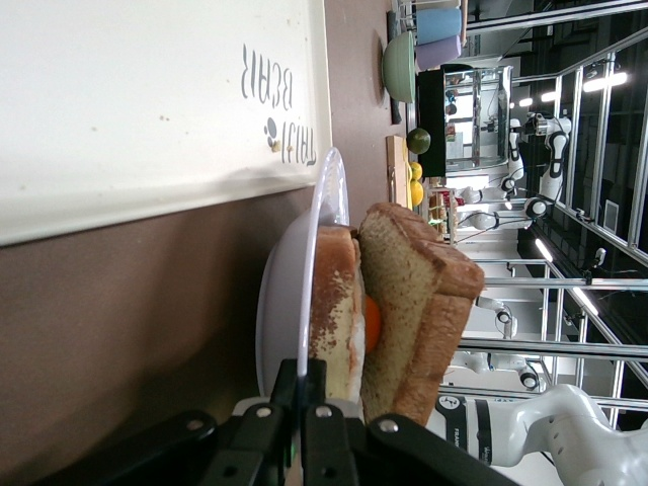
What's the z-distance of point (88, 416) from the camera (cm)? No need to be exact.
12cm
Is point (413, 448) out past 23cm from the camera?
No
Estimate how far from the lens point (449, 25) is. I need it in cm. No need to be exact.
97cm
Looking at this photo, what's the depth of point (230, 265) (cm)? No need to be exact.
21cm
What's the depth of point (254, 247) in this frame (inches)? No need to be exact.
9in
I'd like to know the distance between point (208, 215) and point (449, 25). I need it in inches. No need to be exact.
40in
